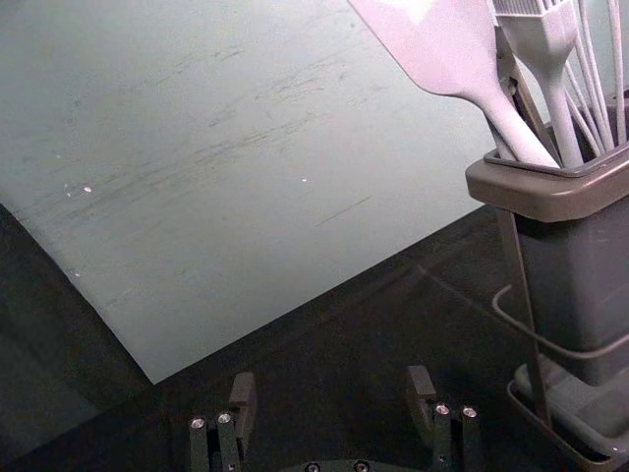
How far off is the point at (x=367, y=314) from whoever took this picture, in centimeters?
around 38.0 cm
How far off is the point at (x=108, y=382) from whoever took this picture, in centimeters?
around 63.3 cm
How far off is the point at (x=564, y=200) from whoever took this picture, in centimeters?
around 13.6 cm
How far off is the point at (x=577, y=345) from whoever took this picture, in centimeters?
around 17.7 cm
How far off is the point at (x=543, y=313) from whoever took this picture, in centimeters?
around 18.8 cm
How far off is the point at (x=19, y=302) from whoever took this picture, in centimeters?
around 54.4 cm
